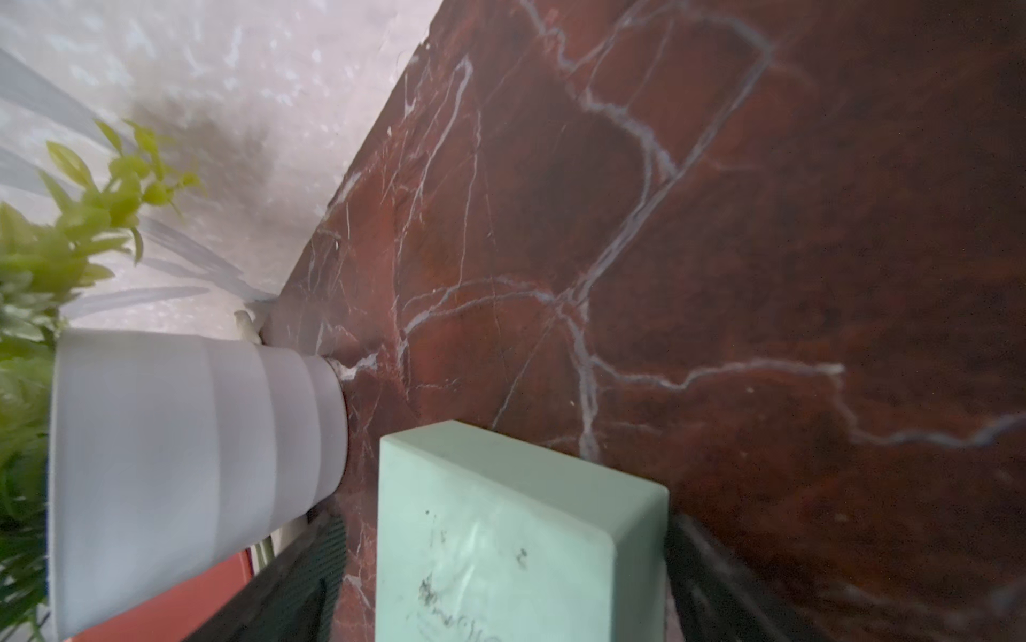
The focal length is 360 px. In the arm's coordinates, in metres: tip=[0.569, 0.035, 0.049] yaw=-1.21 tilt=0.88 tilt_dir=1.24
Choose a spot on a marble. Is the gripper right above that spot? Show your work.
Marble: pixel (664, 250)
Where the gripper would land: (504, 528)
Error right in the picture ≈ 0.032 m
Error up in the picture ≈ 0.070 m
Picture right, in the arm's axes = (cos(yaw), sin(yaw)) = (cos(-1.21), sin(-1.21)) = (0.353, -0.936)
Picture up, in the arm's axes = (-sin(yaw), cos(yaw)) = (0.936, 0.353)
Move = error right × picture right + error up × picture up = 0.032 × (0.353, -0.936) + 0.070 × (0.936, 0.353) = (0.077, -0.005) m
Goal = tip + move = (0.569, 0.035) + (0.077, -0.005) = (0.646, 0.030) m
Distance to move = √(0.077² + (-0.005)²) = 0.077 m
Lined up (within 0.02 m)? 0.077 ≥ 0.02, so no
